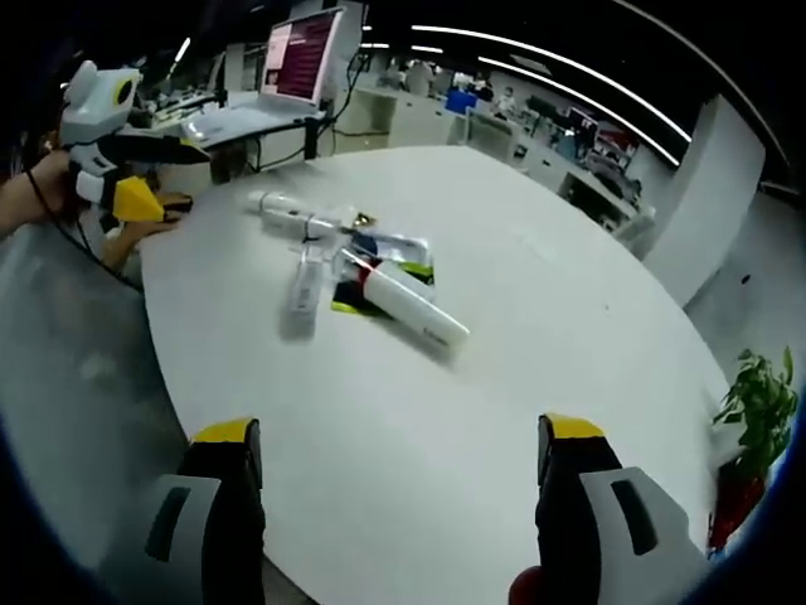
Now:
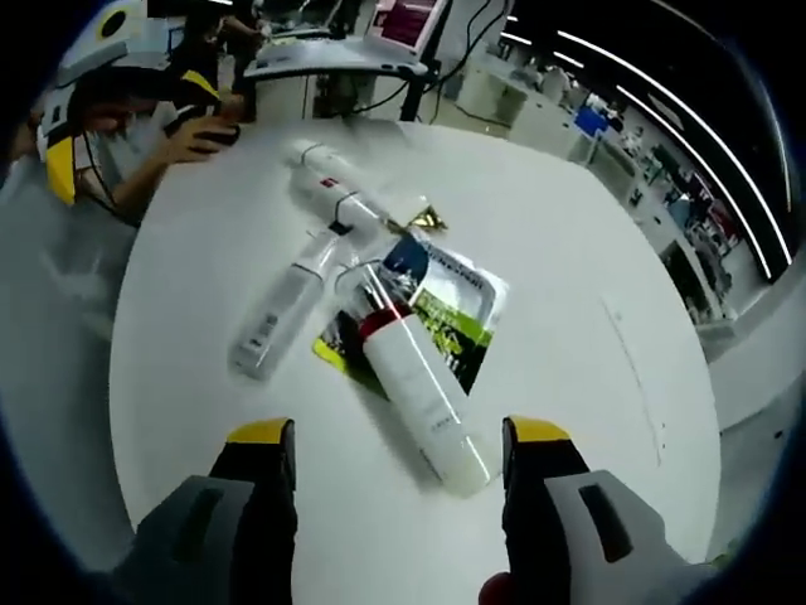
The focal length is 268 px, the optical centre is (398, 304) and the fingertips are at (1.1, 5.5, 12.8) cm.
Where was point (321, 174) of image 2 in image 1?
[282, 211]
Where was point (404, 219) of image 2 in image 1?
[349, 223]
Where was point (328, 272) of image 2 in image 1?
[322, 262]
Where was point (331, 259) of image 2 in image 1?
[319, 256]
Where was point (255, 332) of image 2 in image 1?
[298, 301]
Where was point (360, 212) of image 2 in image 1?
[320, 226]
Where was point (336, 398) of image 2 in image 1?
[359, 328]
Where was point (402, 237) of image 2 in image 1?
[352, 235]
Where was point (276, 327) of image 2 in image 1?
[311, 294]
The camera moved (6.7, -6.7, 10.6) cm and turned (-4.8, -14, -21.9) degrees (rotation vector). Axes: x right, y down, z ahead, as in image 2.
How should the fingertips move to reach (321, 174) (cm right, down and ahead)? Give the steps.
Same point in image 1: (282, 211)
Lens distortion: large, but it mostly cancels out here
With the camera's turn undone = (282, 211) rotated by (4.8, 14, 21.9) degrees = (395, 167)
Disparity in x = 395 − 321 = 74 px
Pixels from centre = 395 − 398 = -3 px
Depth = (focal length × move right − pixels from centre × move ahead) ÷ disparity = (268 × 6.7 − (-3) × 10.6) ÷ 74 = (1795.6 − (-31.8)) ÷ 74 = 1827.4 ÷ 74 = 24.7 cm
Right of the camera ≈ -7.9 cm
Down from the camera ≈ -13.5 cm
Offset = (right, down, depth) − fingertips = (-7.9, -13.5, 24.7) − (1.1, 5.5, 12.8) = (-9.0, -19.0, 11.9) cm
Between the fingers? no
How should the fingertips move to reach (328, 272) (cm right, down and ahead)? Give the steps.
Same point in image 1: (322, 262)
Lens distortion: small
With the camera's turn undone = (322, 262) rotated by (4.8, 14, 21.9) degrees = (412, 228)
Disparity in x = 412 − 328 = 84 px
Pixels from centre = 412 − 398 = 14 px
Depth = (focal length × move right − pixels from centre × move ahead) ÷ disparity = (268 × 6.7 − 14 × 10.6) ÷ 84 = (1795.6 − 148.4) ÷ 84 = 1647.2 ÷ 84 = 19.6 cm
Right of the camera ≈ -5.3 cm
Down from the camera ≈ -2.4 cm
Offset = (right, down, depth) − fingertips = (-5.3, -2.4, 19.6) − (1.1, 5.5, 12.8) = (-6.4, -7.9, 6.8) cm
Between the fingers? no
